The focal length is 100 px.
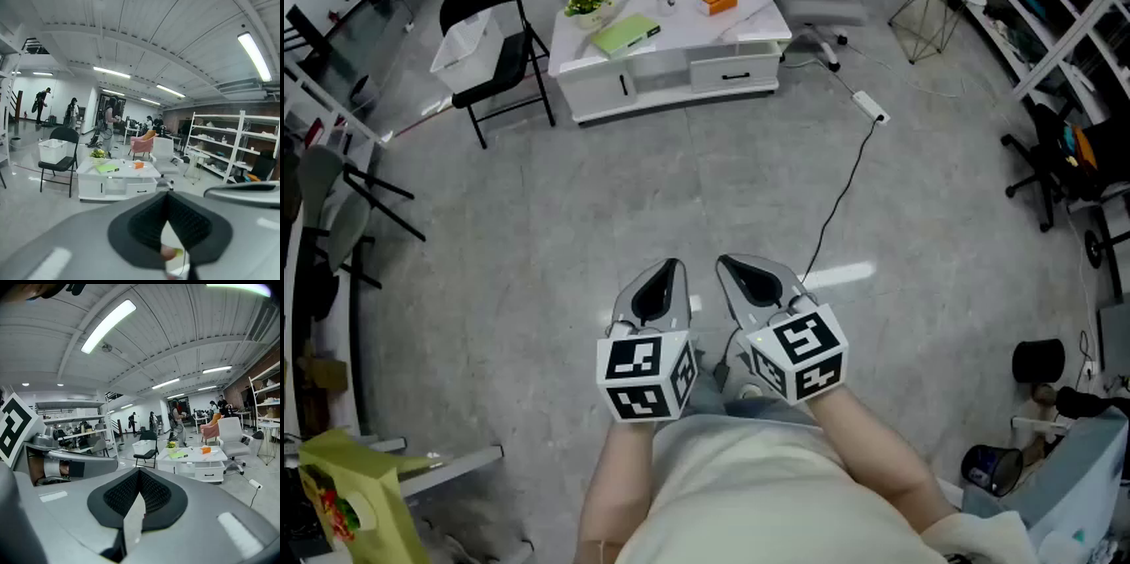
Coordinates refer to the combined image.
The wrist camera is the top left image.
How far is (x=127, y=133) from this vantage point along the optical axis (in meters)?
4.775

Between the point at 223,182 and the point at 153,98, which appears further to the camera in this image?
the point at 153,98

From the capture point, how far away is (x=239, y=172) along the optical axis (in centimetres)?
194.9

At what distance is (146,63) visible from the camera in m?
2.702

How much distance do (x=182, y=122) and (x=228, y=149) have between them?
2.564m

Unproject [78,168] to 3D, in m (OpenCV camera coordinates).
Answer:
(-0.696, 0.312, 1.102)

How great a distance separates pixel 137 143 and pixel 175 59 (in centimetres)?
229.5

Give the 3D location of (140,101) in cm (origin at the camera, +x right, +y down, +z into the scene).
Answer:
(-1.1, -227.5, 599.2)

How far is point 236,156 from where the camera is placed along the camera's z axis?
2140 mm

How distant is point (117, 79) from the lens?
457.6 cm

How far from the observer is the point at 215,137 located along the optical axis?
303.3 centimetres

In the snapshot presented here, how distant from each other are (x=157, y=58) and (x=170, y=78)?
1127 mm

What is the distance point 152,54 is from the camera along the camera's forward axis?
7.314 ft

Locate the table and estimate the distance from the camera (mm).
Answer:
(100, 185), 1125 mm

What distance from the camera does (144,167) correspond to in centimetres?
147.2

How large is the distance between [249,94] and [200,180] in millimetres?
2770

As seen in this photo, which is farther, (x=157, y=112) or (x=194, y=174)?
(x=157, y=112)

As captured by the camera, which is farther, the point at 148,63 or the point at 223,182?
the point at 148,63
